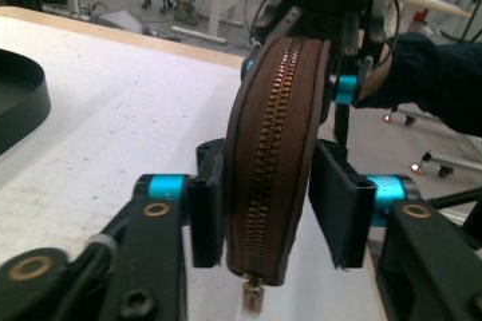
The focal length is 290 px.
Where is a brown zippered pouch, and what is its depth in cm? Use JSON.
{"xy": [277, 103], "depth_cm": 9.4}
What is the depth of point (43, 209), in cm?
19.0
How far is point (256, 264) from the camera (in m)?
0.106
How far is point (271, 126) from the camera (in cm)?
9.3
